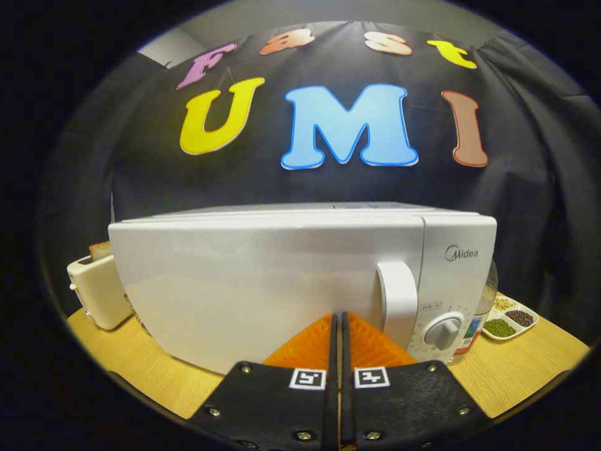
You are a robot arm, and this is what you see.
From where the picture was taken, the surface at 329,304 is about 13.1 cm away.
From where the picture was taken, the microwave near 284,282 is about 13.3 cm away.
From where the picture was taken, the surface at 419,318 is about 12.1 cm away.
